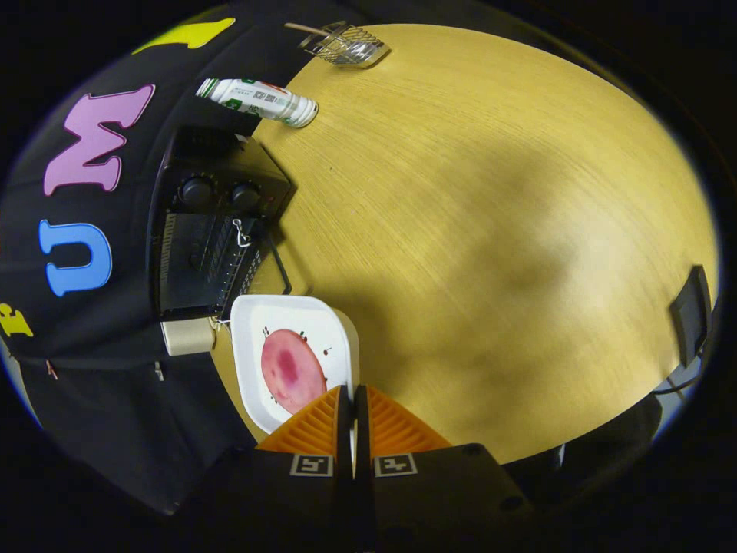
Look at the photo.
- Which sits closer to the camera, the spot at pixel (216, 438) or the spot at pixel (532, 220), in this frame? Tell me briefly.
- The spot at pixel (532, 220), it seems.
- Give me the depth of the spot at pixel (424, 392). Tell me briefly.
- 23.5cm.
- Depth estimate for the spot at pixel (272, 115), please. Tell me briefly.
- That's 28.0cm.
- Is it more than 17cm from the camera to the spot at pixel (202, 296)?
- yes
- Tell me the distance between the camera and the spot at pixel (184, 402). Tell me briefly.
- The spot at pixel (184, 402) sits about 64.2cm away.
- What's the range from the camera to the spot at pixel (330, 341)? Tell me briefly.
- About 17.2cm from the camera.
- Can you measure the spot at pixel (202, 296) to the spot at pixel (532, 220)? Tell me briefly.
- Somewhere around 53.3cm.
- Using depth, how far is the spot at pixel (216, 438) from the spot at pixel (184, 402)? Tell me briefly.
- The distance is about 20.4cm.
